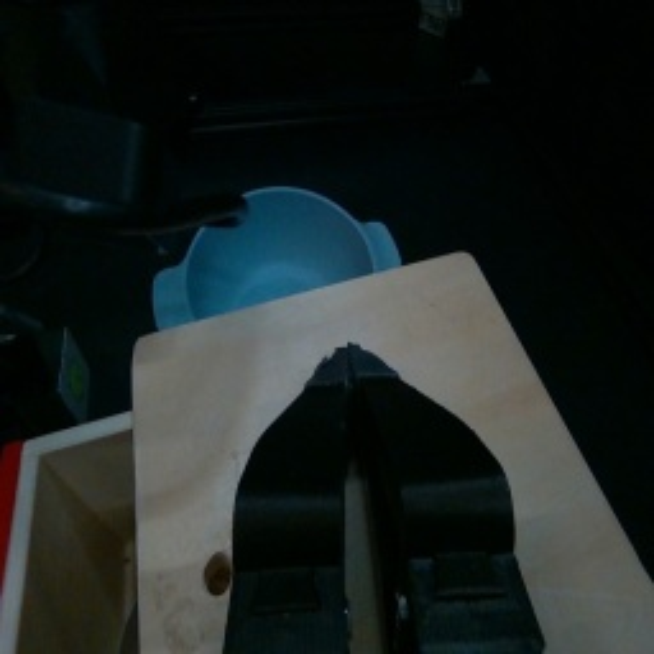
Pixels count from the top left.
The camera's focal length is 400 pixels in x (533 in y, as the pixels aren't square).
(1) How far off is point 305,507 from whoever took this picture in cm?
Solution: 7.2 cm
(2) How far off is point 243,499 from whoever took this picture in cm?
Solution: 7.3 cm
(3) How far off is point 481,537 from whoever took this picture in cm?
Solution: 7.1 cm
(4) How far off is point 277,593 from whoever took this picture in cm?
Solution: 6.9 cm
(5) How far off is point 427,629 from whoever took this picture in cm?
Solution: 6.5 cm
(6) How far off is point 484,624 from whoever took this picture in cm?
Solution: 6.5 cm
